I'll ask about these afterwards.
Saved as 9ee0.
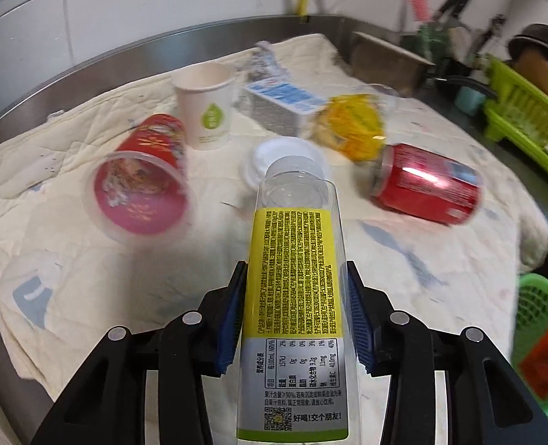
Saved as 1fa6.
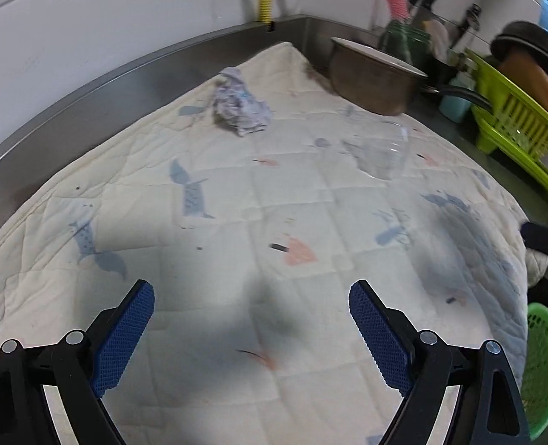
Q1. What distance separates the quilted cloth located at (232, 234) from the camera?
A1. 224 millimetres

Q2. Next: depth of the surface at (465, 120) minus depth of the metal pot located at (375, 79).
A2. 113 millimetres

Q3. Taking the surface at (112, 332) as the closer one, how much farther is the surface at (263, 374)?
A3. 91 millimetres

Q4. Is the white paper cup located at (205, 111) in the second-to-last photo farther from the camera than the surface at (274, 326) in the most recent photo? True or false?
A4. true

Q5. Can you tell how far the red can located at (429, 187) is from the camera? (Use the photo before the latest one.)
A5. 203 millimetres

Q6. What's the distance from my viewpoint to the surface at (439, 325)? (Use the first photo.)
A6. 174 millimetres

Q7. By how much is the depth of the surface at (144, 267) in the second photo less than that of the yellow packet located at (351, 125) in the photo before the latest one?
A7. 71 millimetres

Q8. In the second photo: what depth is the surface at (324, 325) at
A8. 185 millimetres

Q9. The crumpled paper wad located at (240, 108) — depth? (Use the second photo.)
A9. 267 millimetres

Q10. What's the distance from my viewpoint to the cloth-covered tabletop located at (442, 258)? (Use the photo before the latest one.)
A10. 215 millimetres

